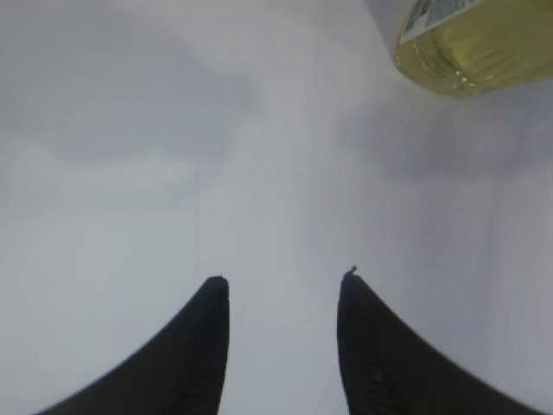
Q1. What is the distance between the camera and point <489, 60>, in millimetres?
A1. 202 millimetres

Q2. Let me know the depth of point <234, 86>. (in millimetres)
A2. 258 millimetres

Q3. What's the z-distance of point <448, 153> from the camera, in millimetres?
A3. 276 millimetres

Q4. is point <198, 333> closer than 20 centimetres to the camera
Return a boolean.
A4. true

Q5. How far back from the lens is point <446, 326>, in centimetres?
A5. 28.9 centimetres

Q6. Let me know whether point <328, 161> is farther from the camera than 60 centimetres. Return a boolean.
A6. false

